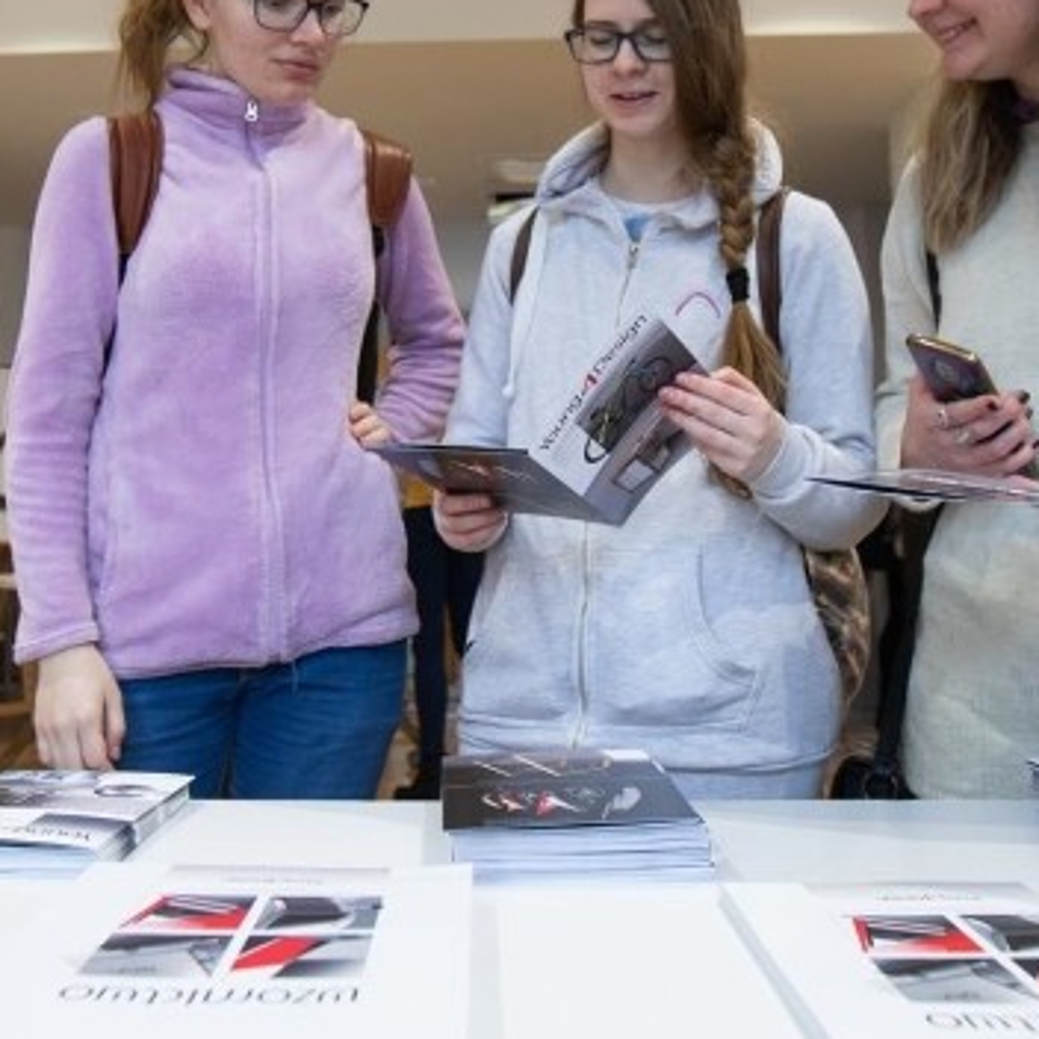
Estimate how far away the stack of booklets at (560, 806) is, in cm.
83.8
